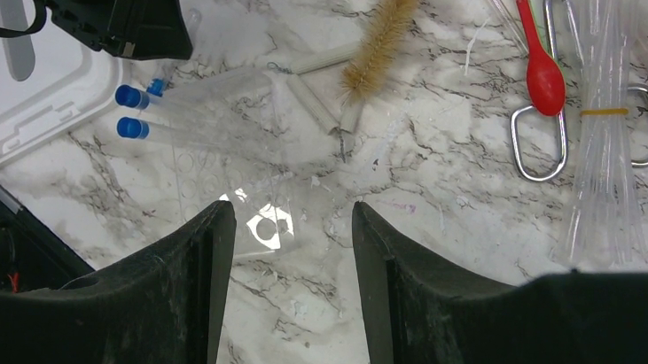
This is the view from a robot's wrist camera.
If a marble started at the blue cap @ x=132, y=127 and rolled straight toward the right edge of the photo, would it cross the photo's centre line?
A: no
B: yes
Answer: B
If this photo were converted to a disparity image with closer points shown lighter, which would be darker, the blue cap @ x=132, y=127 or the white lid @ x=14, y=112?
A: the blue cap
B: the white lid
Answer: B
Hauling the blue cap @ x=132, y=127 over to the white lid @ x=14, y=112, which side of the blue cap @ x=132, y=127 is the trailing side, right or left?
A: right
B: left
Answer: A
